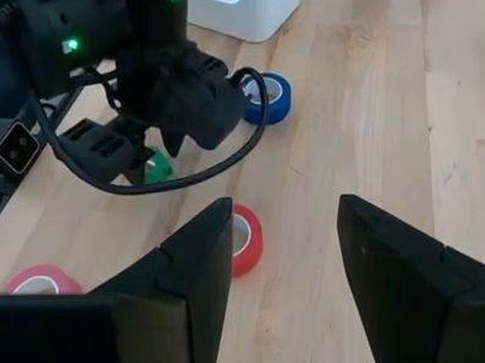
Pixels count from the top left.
Rotate this image 180 degrees: would the red tape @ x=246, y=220 then appear higher than the blue tape roll?
yes

Which of the blue tape roll or the red tape sits with a smaller gap to the image's lower border?
the red tape

